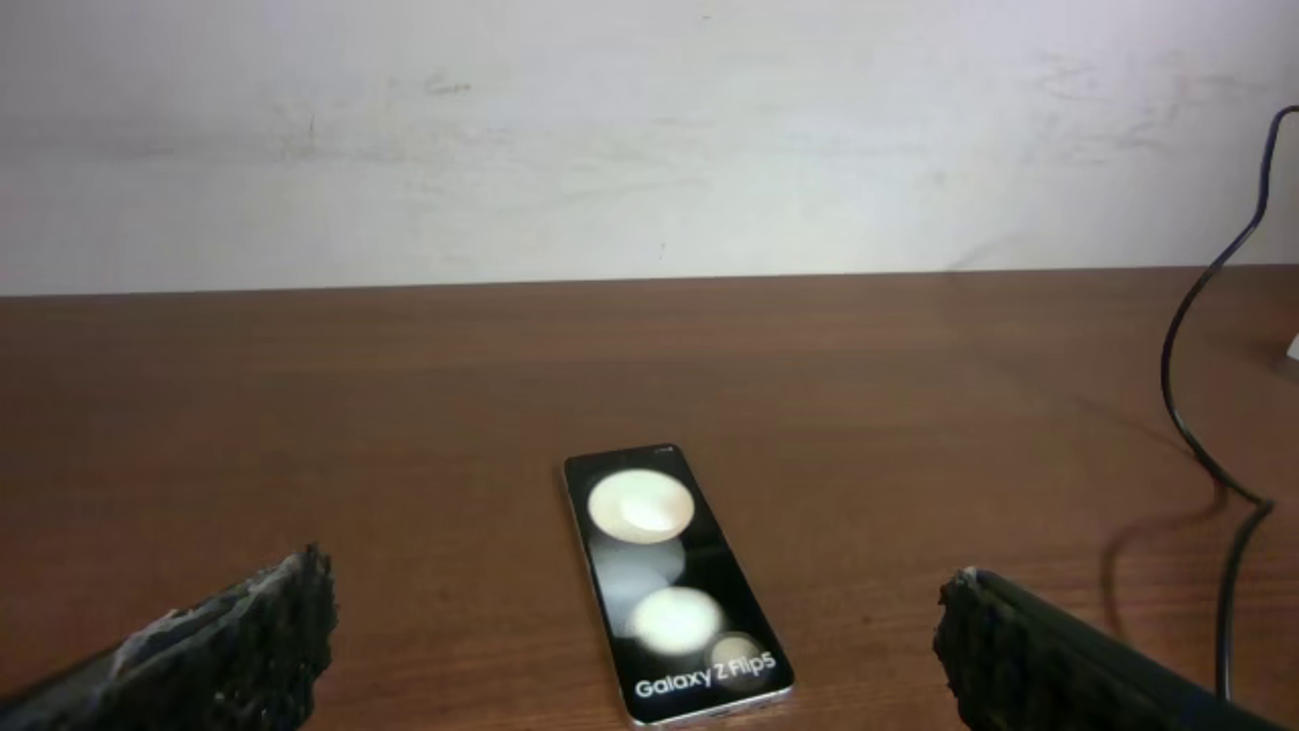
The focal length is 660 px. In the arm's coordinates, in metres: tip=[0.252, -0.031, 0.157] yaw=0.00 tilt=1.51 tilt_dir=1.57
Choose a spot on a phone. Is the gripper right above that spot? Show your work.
Phone: at (670, 589)
Spot straight below the gripper: below the picture
Offset right in the picture ≈ 0.013 m
Offset up in the picture ≈ 0.150 m
Picture right, in the arm's axes = (cos(yaw), sin(yaw)) = (cos(0.00), sin(0.00)) = (1.000, 0.000)
Picture up, in the arm's axes = (-sin(yaw), cos(yaw)) = (0.000, 1.000)
Move = offset right × picture right + offset up × picture up = 0.013 × (1.000, 0.000) + 0.150 × (0.000, 1.000) = (0.013, 0.150) m
New position = tip + move = (0.252, -0.031) + (0.013, 0.150) = (0.265, 0.119) m
Length of the move = √(0.013² + 0.150²) = 0.151 m
Lined up (within 0.02 m)? 0.151 ≥ 0.02, so no
